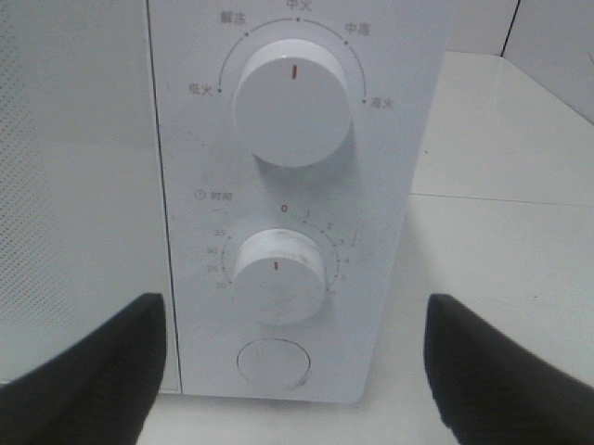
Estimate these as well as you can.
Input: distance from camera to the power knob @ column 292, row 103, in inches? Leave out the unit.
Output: 5.5
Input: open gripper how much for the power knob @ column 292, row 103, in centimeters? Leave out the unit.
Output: 3.5
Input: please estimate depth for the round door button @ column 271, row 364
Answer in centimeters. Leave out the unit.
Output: 22.9
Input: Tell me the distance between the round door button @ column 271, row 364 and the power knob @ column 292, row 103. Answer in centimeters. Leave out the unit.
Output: 14.1
